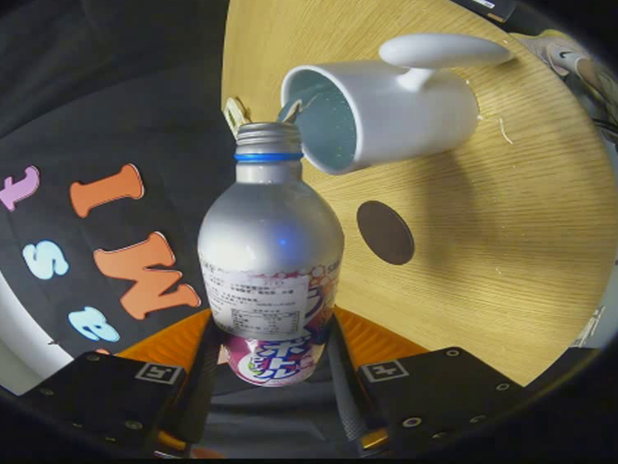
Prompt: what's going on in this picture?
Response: a gripper with orange and black fingers is holding a silver bottle near a wooden table with a white mug on it, with some colorful letters on a dark surface to the left.

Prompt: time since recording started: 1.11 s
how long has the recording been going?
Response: 1.11 seconds

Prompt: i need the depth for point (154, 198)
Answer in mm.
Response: 613

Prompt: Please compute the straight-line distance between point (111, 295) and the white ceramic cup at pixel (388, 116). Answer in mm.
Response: 844

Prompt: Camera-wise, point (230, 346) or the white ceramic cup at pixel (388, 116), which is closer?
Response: white ceramic cup at pixel (388, 116)

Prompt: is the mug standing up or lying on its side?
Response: lying on its side

